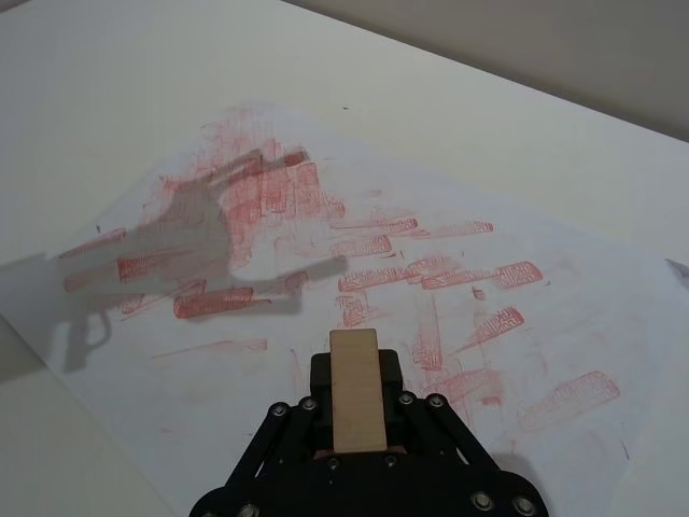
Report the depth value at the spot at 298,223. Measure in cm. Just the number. 24.5
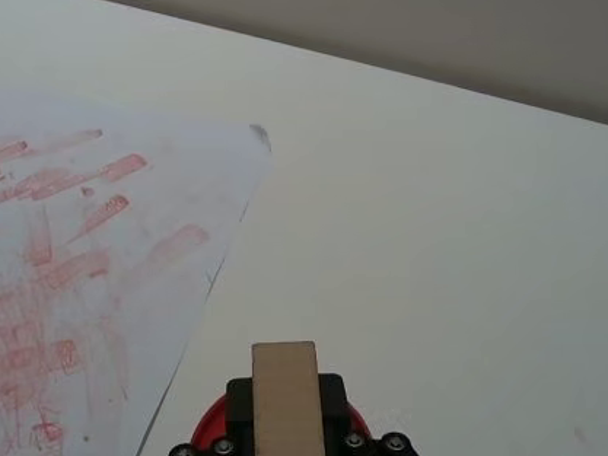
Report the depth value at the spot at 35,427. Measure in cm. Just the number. 20.7
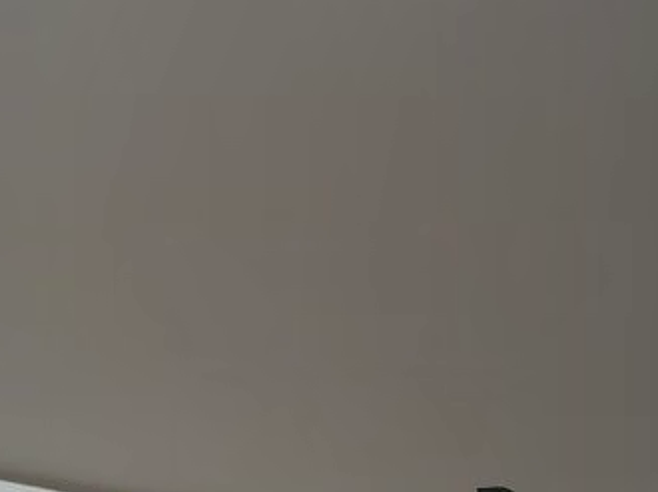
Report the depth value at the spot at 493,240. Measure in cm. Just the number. 36.1
